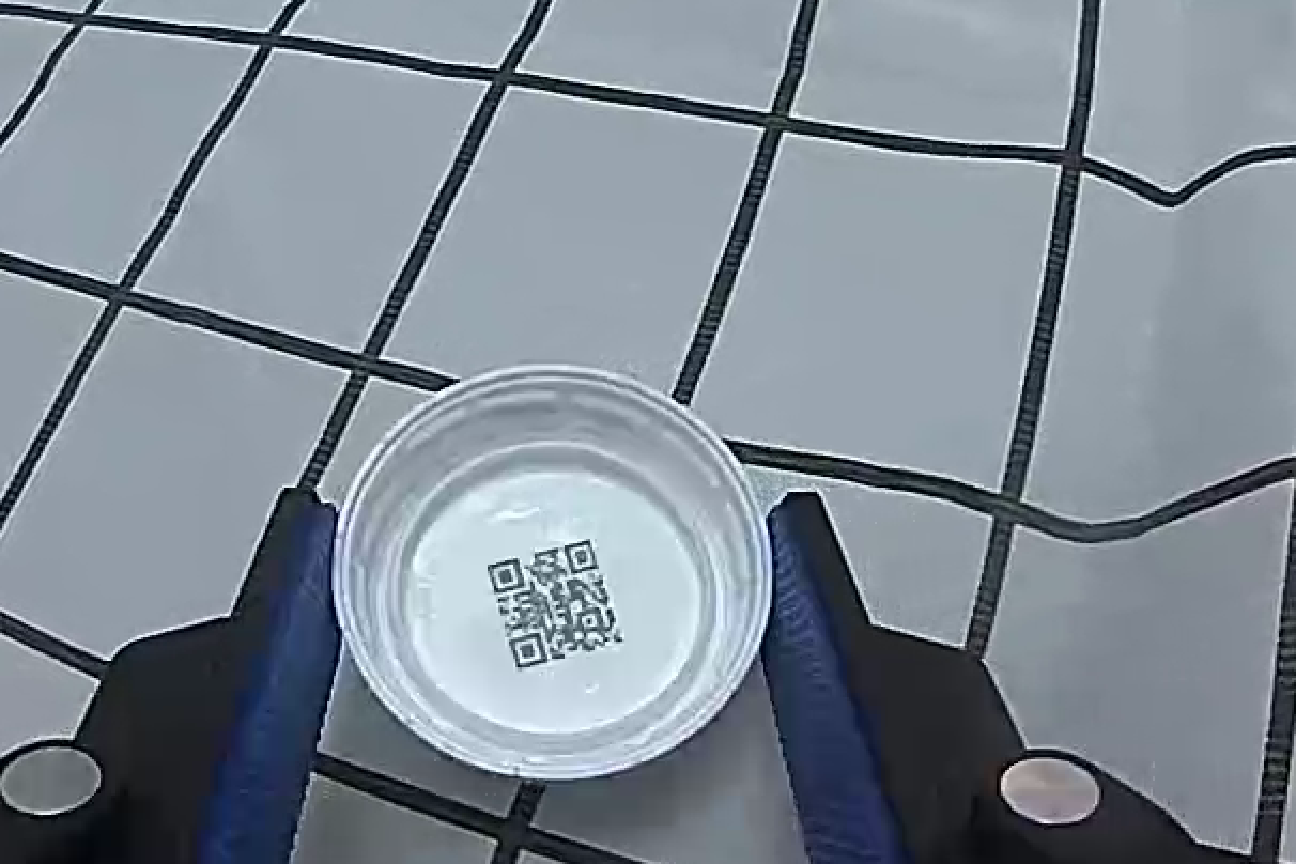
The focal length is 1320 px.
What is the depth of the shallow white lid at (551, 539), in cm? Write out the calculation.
Real size ≈ 4.1 cm
Endpoints: (551, 364), (551, 777)
Apparent size = 777 - 364 = 413 px
Depth = focal length * real size / apparent size = 1320 * 4.1 / 413 = 13.1 cm
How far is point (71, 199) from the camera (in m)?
0.187
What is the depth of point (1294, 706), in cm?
9.4
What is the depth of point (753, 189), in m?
0.164
